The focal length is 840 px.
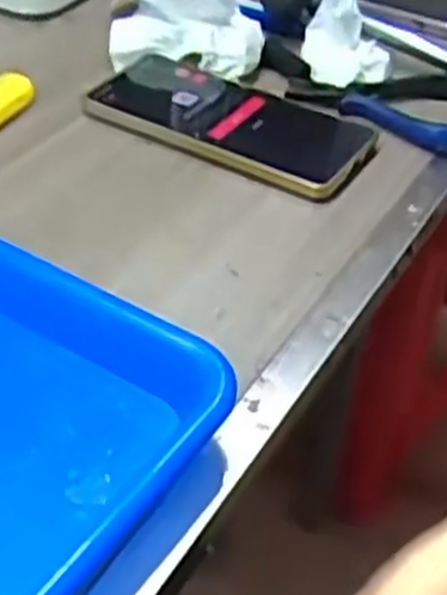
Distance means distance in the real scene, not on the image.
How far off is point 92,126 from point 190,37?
0.099m

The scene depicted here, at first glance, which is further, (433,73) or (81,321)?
(433,73)

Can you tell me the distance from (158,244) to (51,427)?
130mm

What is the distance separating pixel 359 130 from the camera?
505 mm

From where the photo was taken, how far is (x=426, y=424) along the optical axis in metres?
1.219

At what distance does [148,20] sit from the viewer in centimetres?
56.1

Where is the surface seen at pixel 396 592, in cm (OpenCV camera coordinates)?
(3.5, 5.9, 16.3)

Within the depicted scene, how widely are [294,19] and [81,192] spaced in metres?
0.235

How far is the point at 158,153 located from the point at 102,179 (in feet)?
0.143

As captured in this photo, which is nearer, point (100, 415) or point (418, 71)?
point (100, 415)

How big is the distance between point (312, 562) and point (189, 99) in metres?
0.761

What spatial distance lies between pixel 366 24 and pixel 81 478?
392mm

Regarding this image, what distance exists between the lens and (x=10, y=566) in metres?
0.282

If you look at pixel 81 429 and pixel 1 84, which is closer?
pixel 81 429

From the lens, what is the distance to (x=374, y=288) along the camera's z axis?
41.0cm

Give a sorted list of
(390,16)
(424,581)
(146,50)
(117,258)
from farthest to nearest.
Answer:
(390,16), (146,50), (117,258), (424,581)

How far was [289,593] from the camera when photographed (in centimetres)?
107.5

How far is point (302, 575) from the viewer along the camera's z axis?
108.5 centimetres

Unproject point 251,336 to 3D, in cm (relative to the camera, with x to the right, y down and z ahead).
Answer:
(1.3, 1.8, 38.1)

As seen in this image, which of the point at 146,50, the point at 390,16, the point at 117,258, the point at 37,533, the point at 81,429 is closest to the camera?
the point at 37,533

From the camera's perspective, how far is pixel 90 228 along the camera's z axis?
0.427 m

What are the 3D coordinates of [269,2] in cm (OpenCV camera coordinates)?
(3.1, -19.4, 58.5)

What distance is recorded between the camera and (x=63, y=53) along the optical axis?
1.925 feet
